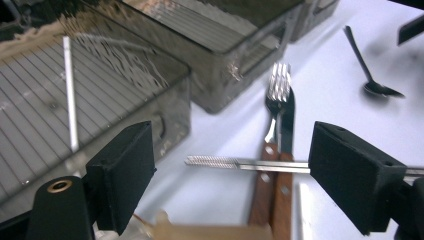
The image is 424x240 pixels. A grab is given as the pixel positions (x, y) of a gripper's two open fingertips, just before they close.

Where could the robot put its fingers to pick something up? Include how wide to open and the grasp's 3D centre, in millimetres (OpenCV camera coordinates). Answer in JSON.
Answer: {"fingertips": [[356, 99], [398, 89]], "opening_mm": 66, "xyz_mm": [201, -31, 260]}

